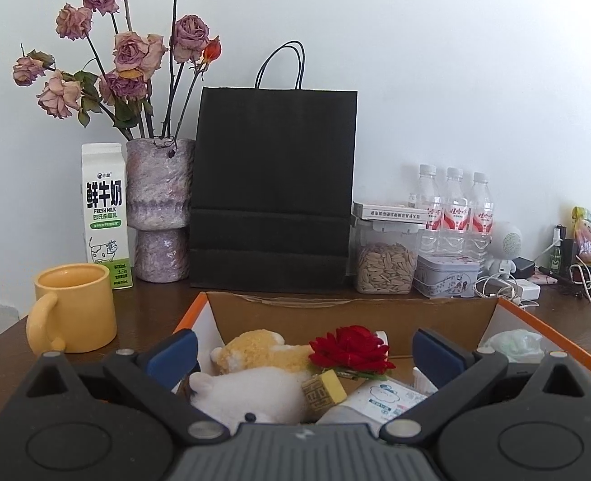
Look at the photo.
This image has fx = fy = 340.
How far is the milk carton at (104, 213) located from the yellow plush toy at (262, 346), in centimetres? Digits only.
36.0
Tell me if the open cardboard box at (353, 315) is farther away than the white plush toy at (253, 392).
Yep.
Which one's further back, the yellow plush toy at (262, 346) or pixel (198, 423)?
yellow plush toy at (262, 346)
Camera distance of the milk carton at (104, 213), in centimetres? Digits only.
46.0
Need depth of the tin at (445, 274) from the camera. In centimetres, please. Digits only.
52.6
